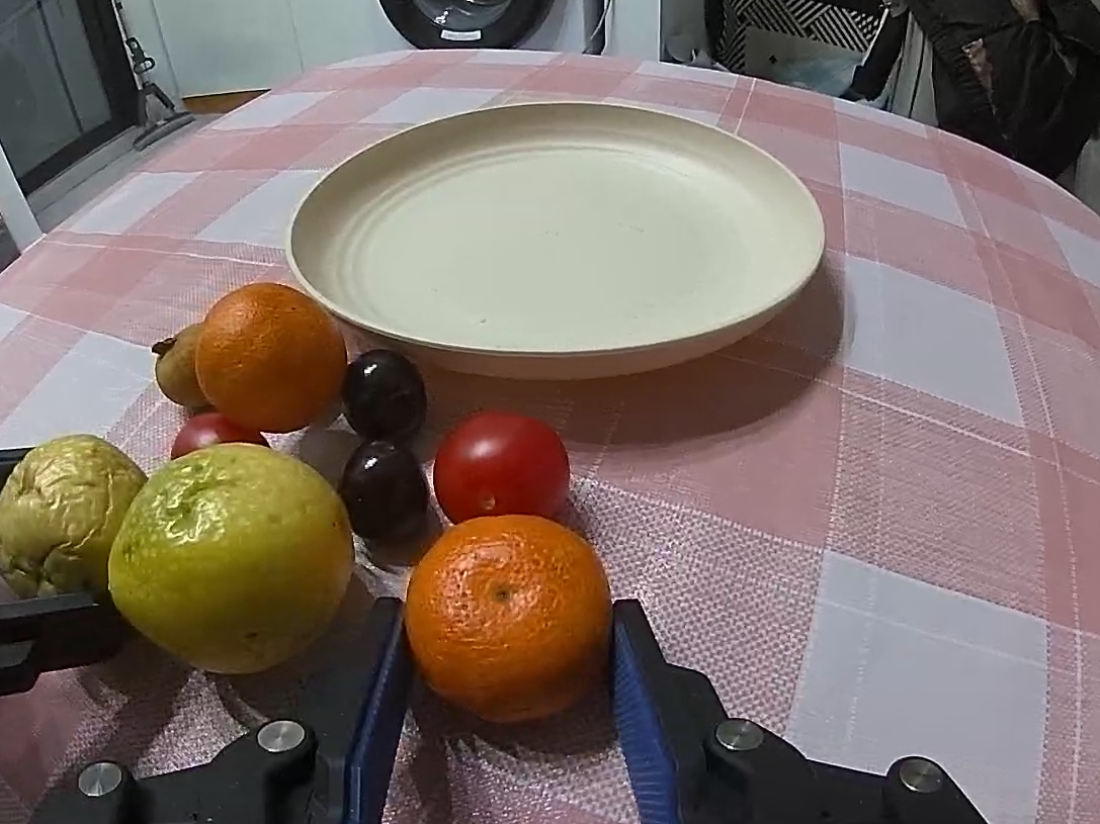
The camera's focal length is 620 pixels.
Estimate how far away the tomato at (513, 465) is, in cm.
14.6
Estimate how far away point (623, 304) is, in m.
0.213
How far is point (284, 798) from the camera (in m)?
0.070
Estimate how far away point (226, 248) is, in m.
0.276
